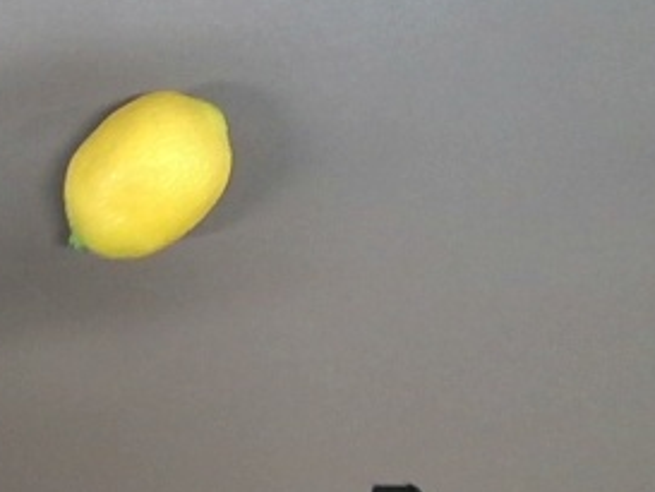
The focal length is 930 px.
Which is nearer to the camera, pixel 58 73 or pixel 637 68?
pixel 58 73

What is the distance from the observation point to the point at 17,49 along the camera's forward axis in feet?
1.327

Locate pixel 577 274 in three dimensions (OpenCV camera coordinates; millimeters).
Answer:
(117, 13, 474)

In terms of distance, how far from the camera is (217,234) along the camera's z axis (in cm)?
44.1

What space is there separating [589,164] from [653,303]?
0.077 m

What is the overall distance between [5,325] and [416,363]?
20.0 centimetres

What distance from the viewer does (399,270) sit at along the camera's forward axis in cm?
46.0

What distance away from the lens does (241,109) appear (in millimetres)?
429

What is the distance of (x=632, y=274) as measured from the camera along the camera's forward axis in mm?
478

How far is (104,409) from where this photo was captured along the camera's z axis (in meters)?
0.453

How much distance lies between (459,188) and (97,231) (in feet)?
0.570

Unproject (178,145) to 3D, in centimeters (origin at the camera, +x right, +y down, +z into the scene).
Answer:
(-6.2, -4.2, 38.0)

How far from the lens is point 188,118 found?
38.6cm

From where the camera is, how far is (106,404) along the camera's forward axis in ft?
1.486

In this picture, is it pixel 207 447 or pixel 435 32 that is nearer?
pixel 435 32

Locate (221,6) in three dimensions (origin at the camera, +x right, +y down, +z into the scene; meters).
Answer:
(-0.048, -0.109, 0.415)

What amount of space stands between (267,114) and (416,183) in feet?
0.255

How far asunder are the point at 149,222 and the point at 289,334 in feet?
0.348

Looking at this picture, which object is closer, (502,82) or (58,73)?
(58,73)

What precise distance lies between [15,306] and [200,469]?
12.3 centimetres

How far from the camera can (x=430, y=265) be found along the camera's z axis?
0.461 meters
